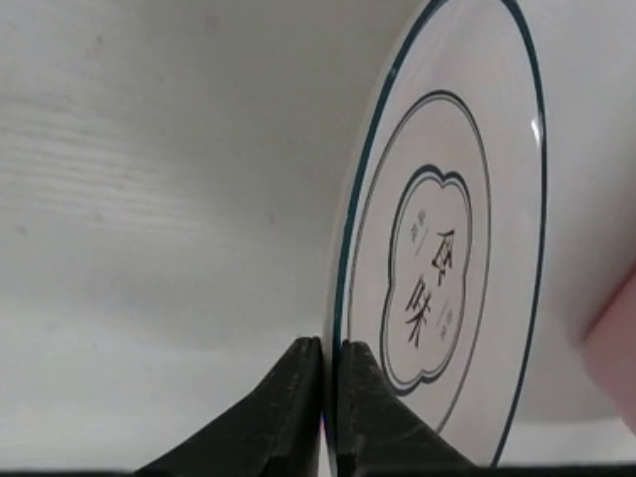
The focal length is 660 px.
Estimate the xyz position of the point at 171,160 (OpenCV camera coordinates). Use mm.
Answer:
(-49, -26, 228)

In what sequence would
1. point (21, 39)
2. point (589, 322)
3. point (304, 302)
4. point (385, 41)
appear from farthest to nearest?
point (589, 322) → point (304, 302) → point (385, 41) → point (21, 39)

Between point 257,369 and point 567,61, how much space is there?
0.637 feet

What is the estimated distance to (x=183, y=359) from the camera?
0.288 m

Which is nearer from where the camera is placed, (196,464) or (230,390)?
(196,464)

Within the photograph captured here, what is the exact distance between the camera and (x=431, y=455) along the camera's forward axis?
7.9 cm

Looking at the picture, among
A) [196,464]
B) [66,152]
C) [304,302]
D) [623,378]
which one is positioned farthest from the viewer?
[623,378]

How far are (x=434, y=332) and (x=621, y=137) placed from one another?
190 mm

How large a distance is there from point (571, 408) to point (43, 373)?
388 millimetres

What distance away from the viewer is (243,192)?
249 millimetres

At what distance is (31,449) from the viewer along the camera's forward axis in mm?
282

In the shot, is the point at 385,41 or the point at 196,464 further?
the point at 385,41

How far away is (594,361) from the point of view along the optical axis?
0.411 meters

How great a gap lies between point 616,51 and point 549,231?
9.6 cm

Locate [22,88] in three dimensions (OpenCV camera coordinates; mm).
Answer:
(-84, -43, 196)

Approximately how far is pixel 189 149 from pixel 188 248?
0.042m

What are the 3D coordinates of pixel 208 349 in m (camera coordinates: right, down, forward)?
(-0.048, 0.049, 0.290)

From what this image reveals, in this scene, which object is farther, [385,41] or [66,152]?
[385,41]

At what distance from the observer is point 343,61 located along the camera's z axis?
234mm

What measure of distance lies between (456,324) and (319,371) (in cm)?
8.0

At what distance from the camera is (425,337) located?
0.616 ft

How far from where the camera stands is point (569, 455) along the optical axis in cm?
54.9

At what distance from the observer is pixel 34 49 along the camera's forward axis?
19.1 cm
